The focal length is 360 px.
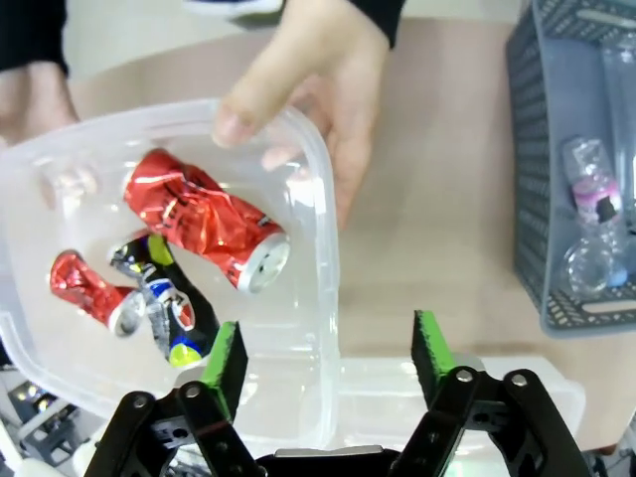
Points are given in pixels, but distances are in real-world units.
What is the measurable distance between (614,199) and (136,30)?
173.4 cm

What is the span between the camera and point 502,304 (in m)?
0.390

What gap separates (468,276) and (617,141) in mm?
254

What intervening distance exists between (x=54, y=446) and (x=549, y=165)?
11.105ft

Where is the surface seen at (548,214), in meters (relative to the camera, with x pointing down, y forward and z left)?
(-0.026, 0.251, -0.185)

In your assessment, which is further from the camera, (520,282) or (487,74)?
(520,282)

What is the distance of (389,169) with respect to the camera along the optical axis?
0.380m

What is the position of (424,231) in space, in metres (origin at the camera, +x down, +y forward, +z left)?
(-0.017, 0.389, -0.117)

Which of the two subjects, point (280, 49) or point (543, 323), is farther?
point (543, 323)

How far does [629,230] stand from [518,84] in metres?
0.231

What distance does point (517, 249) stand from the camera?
362mm

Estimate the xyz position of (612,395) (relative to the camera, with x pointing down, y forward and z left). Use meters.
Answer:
(0.225, 0.379, -0.443)

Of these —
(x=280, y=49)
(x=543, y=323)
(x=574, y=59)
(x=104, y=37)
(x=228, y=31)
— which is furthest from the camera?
(x=104, y=37)

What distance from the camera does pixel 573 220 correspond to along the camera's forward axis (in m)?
0.344

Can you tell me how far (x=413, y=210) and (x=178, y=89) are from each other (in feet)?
1.062

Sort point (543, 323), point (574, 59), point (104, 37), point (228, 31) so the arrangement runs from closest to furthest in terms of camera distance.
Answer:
point (543, 323) → point (574, 59) → point (228, 31) → point (104, 37)

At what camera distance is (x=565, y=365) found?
38.7cm

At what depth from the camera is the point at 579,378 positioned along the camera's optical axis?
38.7 cm

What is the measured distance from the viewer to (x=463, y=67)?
334 mm

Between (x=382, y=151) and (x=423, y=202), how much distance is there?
71 millimetres

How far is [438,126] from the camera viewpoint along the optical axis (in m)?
0.358

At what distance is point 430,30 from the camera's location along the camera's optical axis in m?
0.331

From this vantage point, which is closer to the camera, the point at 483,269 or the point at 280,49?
the point at 280,49
